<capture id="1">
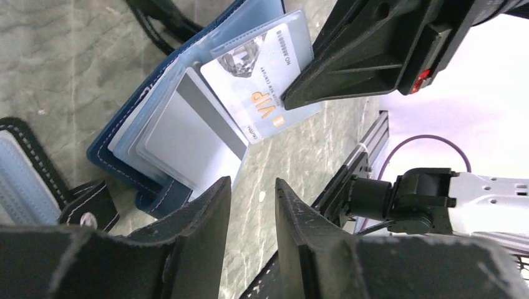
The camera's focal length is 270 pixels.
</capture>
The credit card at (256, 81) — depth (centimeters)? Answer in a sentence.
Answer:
The z-distance from the camera to the credit card at (256, 81) is 16.7 cm.
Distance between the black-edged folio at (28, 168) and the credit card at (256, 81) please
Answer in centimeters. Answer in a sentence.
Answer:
The estimated distance from the credit card at (256, 81) to the black-edged folio at (28, 168) is 12.1 cm.
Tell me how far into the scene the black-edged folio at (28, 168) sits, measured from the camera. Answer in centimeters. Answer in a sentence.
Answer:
The black-edged folio at (28, 168) lies at roughly 11.4 cm from the camera.
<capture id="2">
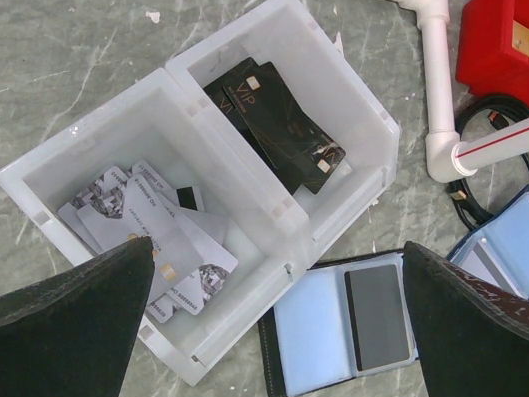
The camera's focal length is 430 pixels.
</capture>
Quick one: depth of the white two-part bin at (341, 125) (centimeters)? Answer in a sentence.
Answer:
The range from the camera to the white two-part bin at (341, 125) is 37.7 cm.
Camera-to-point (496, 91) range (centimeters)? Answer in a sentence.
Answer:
The range from the camera to point (496, 91) is 46.5 cm.
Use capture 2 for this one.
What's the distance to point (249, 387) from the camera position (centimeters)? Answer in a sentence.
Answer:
Point (249, 387) is at a depth of 34.8 cm.
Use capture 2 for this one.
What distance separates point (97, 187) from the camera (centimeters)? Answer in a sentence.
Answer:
From the lens, point (97, 187) is about 32.8 cm away.
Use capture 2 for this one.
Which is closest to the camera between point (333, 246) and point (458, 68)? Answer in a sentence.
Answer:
Of point (333, 246) and point (458, 68), the lower depth value goes to point (333, 246).
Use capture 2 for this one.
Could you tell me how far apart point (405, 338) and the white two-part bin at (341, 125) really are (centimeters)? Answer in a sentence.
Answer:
Point (405, 338) and the white two-part bin at (341, 125) sit about 20.0 cm from each other.
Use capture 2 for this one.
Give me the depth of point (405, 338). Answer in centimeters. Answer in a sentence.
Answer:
Judging by eye, point (405, 338) is 38.2 cm from the camera.
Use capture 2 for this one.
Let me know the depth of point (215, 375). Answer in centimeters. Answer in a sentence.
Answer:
The camera's distance to point (215, 375) comes out to 34.2 cm.
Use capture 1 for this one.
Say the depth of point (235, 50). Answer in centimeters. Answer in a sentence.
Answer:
Judging by eye, point (235, 50) is 14.8 cm from the camera.
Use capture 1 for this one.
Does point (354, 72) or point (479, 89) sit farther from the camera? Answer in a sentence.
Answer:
Comparing how far point (354, 72) and point (479, 89) are from the camera, the farther is point (479, 89).
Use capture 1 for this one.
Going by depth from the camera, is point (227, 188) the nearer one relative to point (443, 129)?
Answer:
yes
